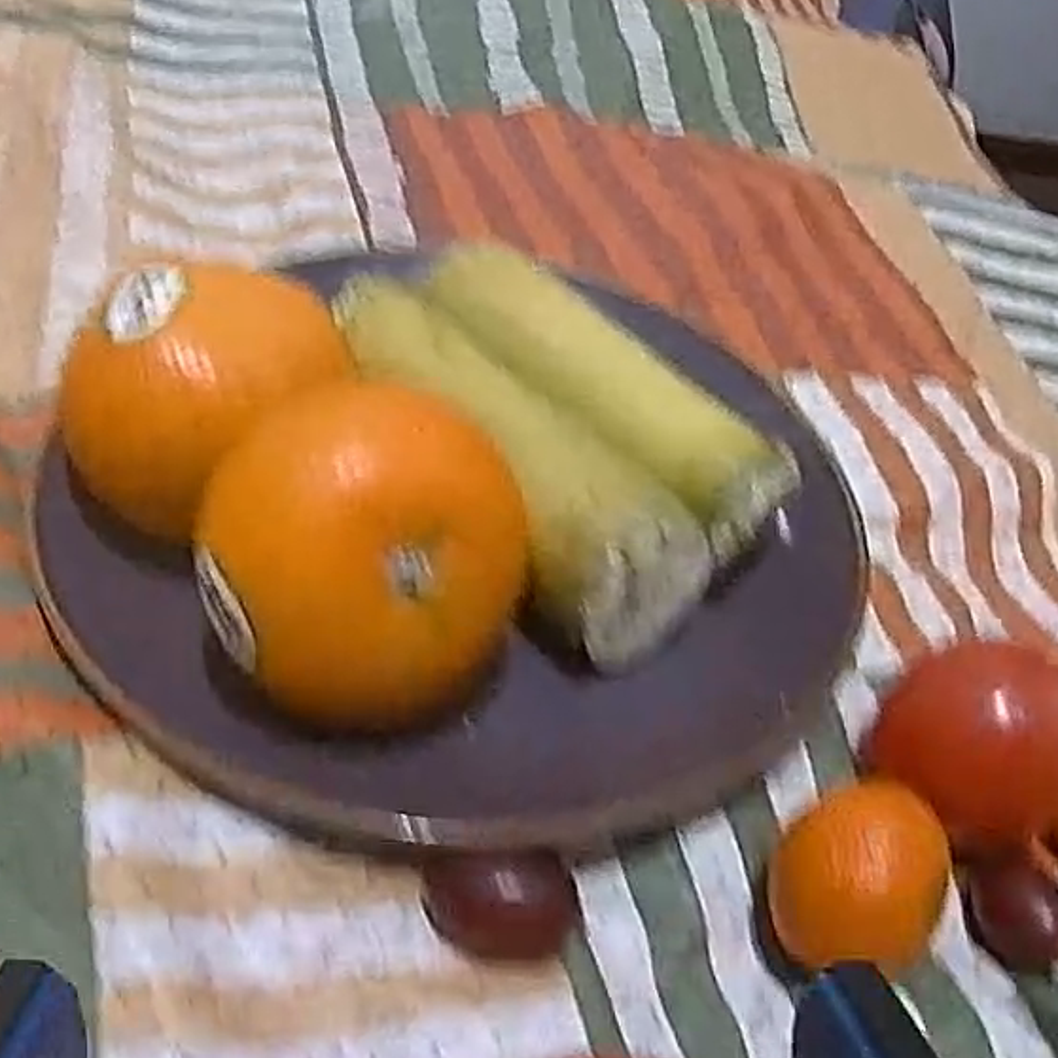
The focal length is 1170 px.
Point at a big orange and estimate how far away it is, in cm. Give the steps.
Location: (362, 534)
Edges: (247, 671), (484, 434)
Span in pixels = √((484 − 247)² + (671 − 434)²) = 335 px
Physical span ≈ 6.1 cm
Depth = focal length × physical span ÷ span in pixels = 1170 × 6.1 ÷ 335 = 21.3 cm
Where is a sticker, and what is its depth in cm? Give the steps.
Location: (214, 585)
Edges: (193, 551), (254, 673)
Span in pixels = √((254 − 193)² + (673 − 551)²) = 136 px
Physical span ≈ 2.4 cm
Depth = focal length × physical span ÷ span in pixels = 1170 × 2.4 ÷ 136 = 20.6 cm
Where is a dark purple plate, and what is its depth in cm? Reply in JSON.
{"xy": [551, 756], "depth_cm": 22.9}
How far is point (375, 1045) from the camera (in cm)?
18.9
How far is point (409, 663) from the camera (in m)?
0.21
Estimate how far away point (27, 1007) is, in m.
0.10
